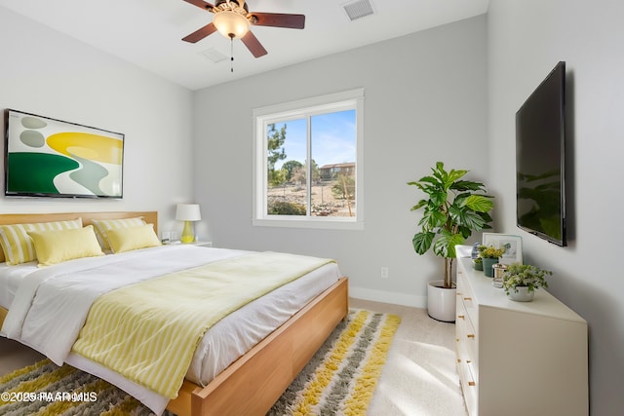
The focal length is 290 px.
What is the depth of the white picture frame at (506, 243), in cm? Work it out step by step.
Endpoints: (482, 243), (522, 243)
Actual size ≈ 23.0 cm
Size in the image = 522 - 482 = 40 px
Depth = focal length · actual size / size in the image = 290 · 23.0 / 40 = 166.8 cm
